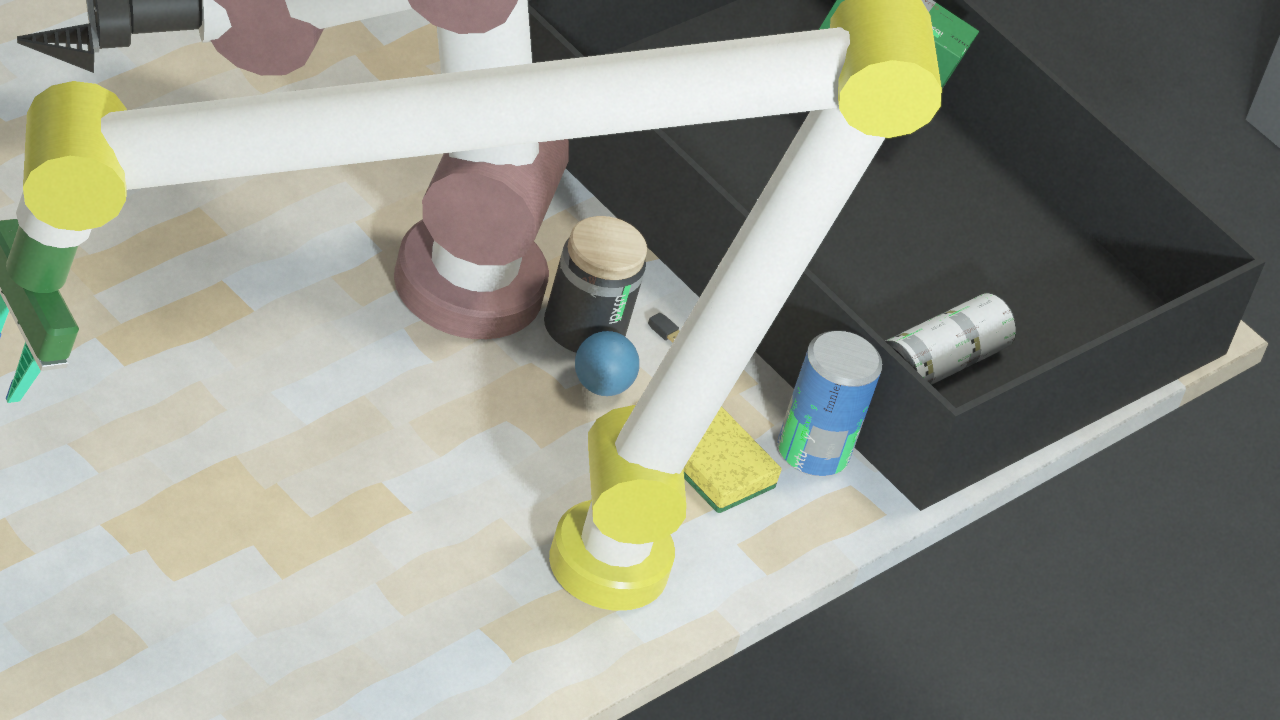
Estimate how far point (1088, 175) lies from the plug located at (664, 327) in the physical scene.
=> 0.46 m.
Which one is more distant from the lens: the plug located at (664, 327) or point (77, 198)?
=> The plug located at (664, 327).
What distance separates point (627, 467) from the can located at (957, 337)?
=> 0.46 m.
